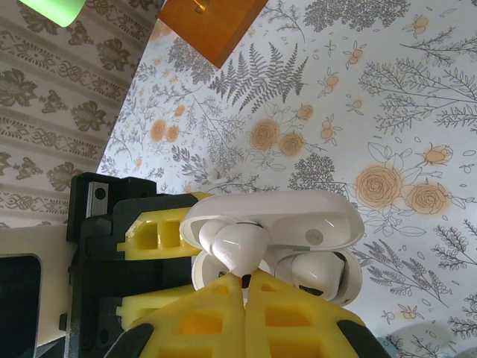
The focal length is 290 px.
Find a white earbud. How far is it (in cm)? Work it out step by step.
Pixel: (235, 250)
Edge pixels: (222, 262), (241, 223)
Apparent size = sqrt((241 - 222)^2 + (262 - 223)^2) = 43 px
Actual size ≈ 1.4 cm
Distance = focal length * actual size / apparent size = 290 * 1.4 / 43 = 9.4 cm
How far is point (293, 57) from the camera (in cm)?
36.1
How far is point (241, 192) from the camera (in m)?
0.36
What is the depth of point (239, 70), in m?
0.41
